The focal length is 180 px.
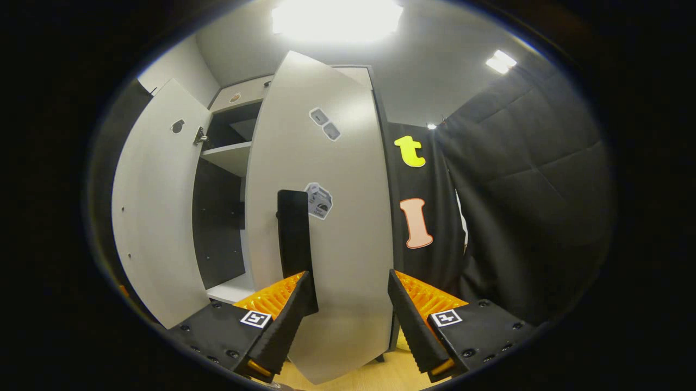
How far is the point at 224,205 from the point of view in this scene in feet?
1.730

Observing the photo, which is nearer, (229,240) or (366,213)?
(366,213)

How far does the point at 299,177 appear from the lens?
28.7 centimetres

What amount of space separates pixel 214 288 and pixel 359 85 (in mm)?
805

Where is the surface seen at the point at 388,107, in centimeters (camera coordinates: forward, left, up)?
(111.5, -30.6, 78.5)

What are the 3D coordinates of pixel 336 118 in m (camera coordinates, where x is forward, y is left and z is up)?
(0.337, 0.024, 0.198)

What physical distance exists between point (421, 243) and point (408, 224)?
0.147 m

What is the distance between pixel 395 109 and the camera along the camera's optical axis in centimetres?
113.1

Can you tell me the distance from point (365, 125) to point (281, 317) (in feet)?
1.278

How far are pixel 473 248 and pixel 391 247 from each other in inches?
33.49

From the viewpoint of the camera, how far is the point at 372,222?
1.018ft

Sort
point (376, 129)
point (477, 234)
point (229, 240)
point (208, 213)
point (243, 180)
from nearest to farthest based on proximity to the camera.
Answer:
point (376, 129)
point (208, 213)
point (229, 240)
point (243, 180)
point (477, 234)

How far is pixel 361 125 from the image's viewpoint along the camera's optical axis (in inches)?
13.66

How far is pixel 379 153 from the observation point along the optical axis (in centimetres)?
33.8

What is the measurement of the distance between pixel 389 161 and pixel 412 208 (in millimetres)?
686

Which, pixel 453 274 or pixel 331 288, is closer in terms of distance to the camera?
pixel 331 288

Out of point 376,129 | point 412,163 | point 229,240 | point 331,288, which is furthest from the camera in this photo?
point 412,163

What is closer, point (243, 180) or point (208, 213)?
point (208, 213)

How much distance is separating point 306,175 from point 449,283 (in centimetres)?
111.3

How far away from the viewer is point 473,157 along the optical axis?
2.548ft

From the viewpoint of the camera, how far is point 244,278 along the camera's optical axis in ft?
1.669

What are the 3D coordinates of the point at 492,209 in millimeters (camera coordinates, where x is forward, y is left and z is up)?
(672, -754, -60)

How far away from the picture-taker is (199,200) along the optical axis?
38.3 centimetres
